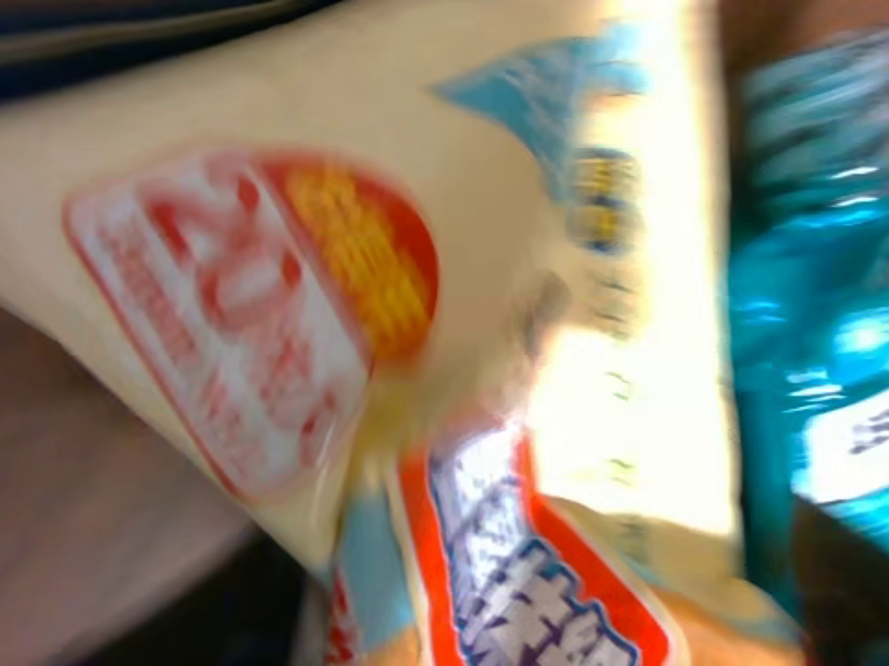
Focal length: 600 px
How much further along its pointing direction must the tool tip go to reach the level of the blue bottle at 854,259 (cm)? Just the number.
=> 7.0
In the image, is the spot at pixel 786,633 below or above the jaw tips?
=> below
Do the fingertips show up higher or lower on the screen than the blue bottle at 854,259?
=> lower
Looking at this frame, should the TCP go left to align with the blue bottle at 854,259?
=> no
